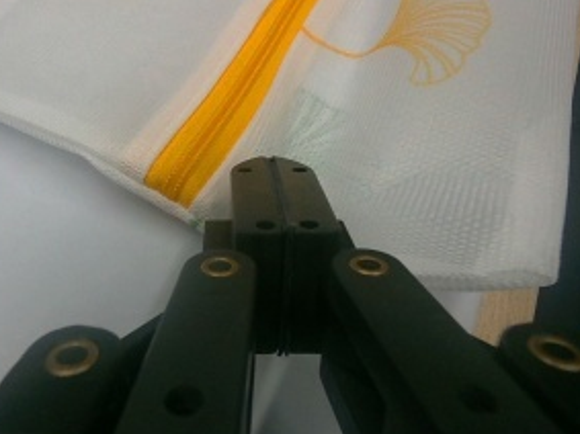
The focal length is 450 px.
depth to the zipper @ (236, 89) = 131 mm
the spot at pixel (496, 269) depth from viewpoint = 101 mm
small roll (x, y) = small roll not visible
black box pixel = black box not visible
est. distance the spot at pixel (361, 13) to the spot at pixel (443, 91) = 46 mm
